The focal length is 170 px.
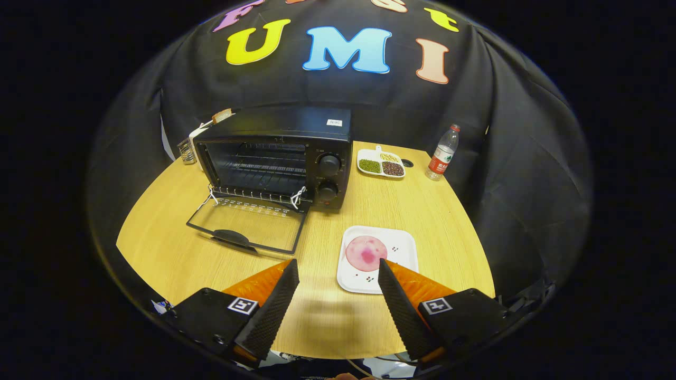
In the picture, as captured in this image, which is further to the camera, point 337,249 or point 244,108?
point 244,108

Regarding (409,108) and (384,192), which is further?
(409,108)

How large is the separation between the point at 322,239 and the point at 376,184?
9.62 inches

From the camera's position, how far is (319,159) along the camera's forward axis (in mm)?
278

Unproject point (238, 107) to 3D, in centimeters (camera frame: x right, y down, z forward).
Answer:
(-46.5, -43.6, 55.8)

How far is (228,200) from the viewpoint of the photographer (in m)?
0.364

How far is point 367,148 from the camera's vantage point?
657 millimetres

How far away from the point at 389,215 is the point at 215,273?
40.5 centimetres

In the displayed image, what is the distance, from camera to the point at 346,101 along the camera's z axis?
0.590m

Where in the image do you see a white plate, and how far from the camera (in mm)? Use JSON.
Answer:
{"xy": [404, 248], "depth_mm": 314}

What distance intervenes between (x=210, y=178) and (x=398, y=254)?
470mm

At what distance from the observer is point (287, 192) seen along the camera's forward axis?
35.0 cm

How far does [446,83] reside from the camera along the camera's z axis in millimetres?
484

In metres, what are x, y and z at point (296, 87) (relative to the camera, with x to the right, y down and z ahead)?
(-0.188, -0.483, 0.535)

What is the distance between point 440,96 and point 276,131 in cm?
71.3

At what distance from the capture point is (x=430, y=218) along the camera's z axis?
0.388 meters

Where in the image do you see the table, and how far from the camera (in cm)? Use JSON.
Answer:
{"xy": [422, 211], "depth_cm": 40.4}

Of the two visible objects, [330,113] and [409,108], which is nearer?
[330,113]

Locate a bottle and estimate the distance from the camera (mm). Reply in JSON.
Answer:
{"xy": [442, 153], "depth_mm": 444}

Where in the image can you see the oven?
[275,159]

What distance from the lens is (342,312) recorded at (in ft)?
0.658
